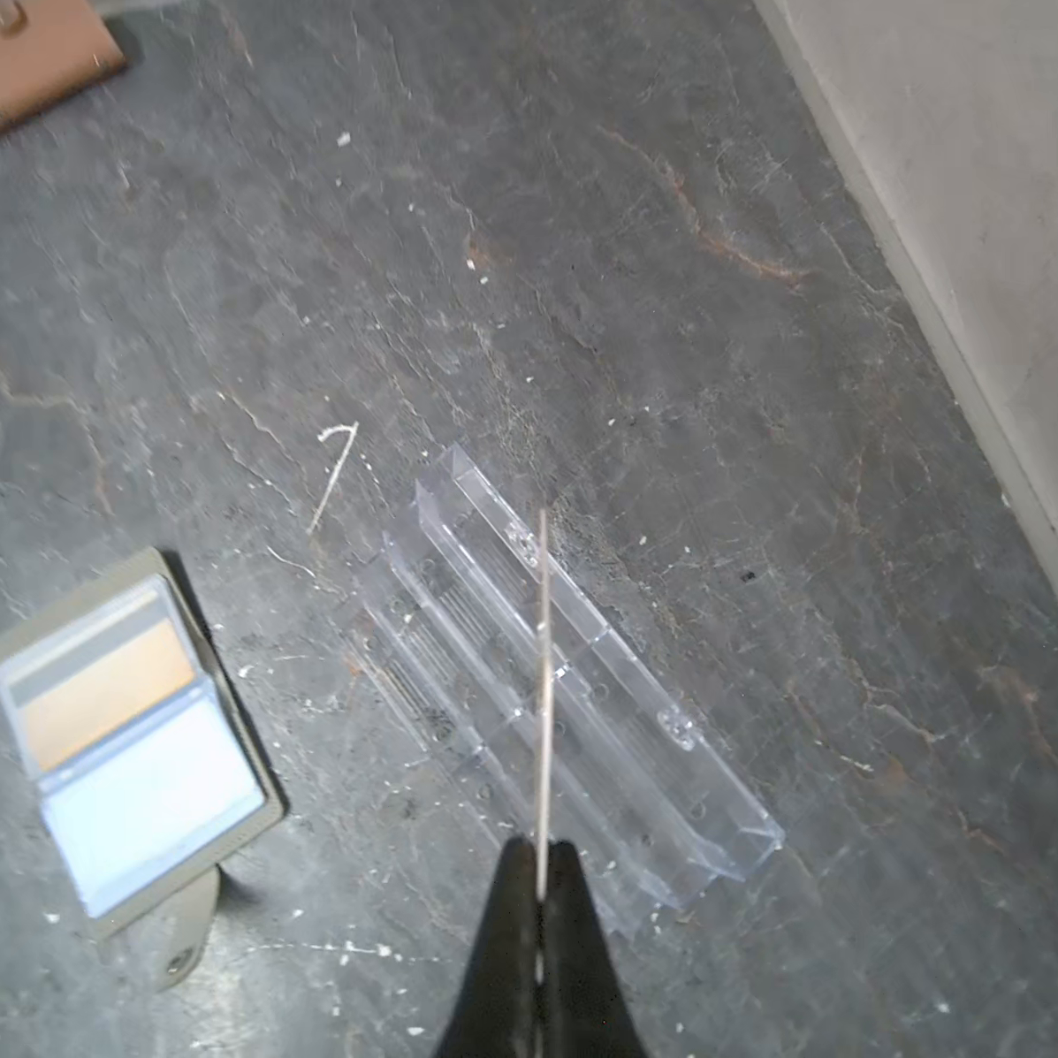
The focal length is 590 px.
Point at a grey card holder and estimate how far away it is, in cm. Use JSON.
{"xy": [159, 804], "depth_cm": 30.2}
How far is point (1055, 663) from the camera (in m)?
0.342
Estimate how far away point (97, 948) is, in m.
0.295
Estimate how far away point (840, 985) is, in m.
0.302
